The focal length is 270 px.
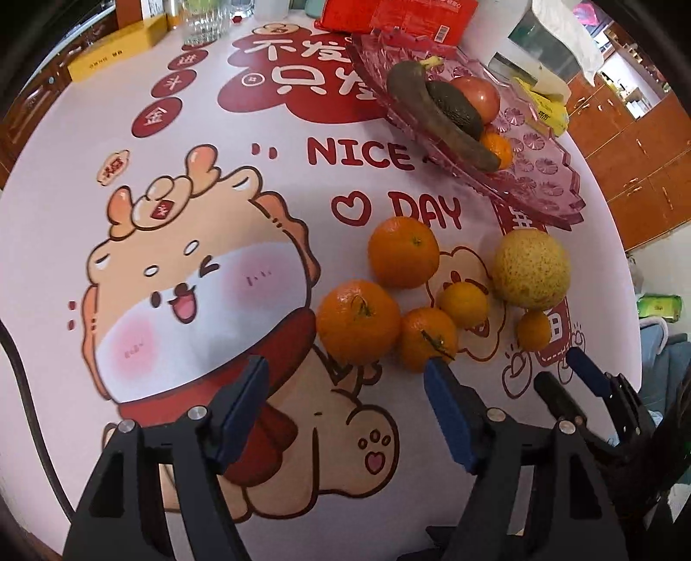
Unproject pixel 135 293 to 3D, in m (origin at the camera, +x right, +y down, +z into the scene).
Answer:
(-0.135, 0.000, 0.133)

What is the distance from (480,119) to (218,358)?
0.283 metres

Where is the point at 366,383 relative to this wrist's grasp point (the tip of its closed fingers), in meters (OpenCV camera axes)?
(0.014, 0.021, 0.025)

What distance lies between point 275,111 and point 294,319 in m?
0.186

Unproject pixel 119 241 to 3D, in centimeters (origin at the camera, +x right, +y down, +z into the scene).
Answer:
(-16.1, -3.7, 13.7)

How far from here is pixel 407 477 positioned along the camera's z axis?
14.5 cm

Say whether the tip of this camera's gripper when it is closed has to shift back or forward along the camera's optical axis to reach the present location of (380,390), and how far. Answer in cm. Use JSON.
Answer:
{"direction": "forward", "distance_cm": 2.6}

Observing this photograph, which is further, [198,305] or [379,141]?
[379,141]

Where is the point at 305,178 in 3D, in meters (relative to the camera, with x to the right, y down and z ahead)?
(-0.029, -0.084, 0.181)

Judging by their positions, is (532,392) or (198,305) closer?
(198,305)

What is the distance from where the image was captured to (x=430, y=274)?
156mm

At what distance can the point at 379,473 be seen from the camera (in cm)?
14.2

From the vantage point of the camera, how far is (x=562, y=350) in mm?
208

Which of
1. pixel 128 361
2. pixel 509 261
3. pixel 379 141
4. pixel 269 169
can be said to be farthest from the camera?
pixel 379 141

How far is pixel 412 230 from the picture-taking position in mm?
149

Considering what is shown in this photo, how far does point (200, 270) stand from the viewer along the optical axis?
14.8 cm

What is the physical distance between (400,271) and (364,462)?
0.121 m

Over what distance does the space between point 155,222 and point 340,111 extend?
0.188 m

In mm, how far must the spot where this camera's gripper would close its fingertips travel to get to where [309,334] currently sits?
33

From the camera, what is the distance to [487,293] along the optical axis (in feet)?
0.641

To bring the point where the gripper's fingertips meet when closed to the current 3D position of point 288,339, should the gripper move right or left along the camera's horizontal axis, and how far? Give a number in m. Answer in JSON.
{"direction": "left", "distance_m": 0.032}

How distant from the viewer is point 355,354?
0.428ft

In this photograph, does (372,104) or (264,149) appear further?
(372,104)

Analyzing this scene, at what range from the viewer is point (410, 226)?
0.492ft

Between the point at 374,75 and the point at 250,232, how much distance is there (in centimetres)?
17.6

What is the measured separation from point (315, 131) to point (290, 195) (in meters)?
0.074

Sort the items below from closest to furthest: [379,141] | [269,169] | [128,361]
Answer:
[128,361]
[269,169]
[379,141]
